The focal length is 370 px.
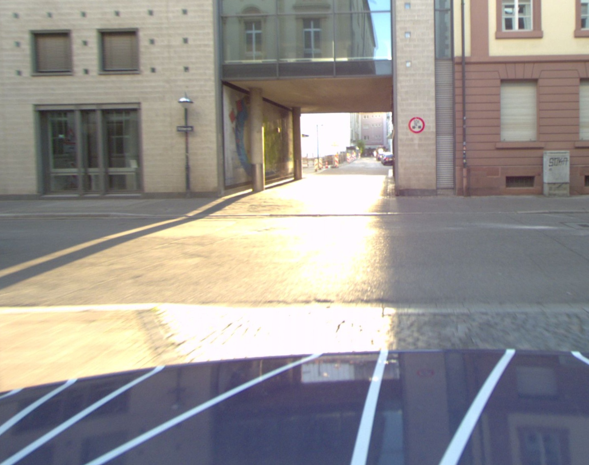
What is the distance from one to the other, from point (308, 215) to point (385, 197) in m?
3.64

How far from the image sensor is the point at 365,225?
31.1ft

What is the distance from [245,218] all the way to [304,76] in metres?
5.35

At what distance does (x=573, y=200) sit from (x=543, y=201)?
3.77 ft

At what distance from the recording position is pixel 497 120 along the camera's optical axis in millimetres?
11025

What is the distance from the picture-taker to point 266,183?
61.2 ft

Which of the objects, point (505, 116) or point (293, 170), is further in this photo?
point (293, 170)

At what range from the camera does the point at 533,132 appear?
11011 millimetres

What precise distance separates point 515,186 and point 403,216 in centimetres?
477

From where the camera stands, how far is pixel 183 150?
14.1 m

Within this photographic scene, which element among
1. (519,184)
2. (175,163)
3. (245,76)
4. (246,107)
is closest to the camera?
(519,184)

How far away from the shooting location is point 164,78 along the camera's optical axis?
13716 millimetres

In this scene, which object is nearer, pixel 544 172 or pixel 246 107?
pixel 544 172

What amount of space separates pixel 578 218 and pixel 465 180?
3.69 m

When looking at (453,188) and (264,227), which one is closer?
(264,227)

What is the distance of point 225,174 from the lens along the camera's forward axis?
14376mm

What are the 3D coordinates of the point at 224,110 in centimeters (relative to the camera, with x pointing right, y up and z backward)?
(-252, 444, -1401)

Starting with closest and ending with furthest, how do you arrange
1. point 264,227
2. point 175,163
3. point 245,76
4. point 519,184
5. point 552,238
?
point 552,238, point 264,227, point 519,184, point 245,76, point 175,163

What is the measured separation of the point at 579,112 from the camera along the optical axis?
10.4 m

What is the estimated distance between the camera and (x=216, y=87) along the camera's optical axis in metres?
13.4

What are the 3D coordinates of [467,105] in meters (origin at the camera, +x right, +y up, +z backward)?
(5.72, 4.20, -11.19)

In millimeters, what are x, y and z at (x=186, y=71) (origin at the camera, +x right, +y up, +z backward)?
(-3835, 5786, -13906)

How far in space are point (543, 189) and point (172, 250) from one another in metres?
11.0
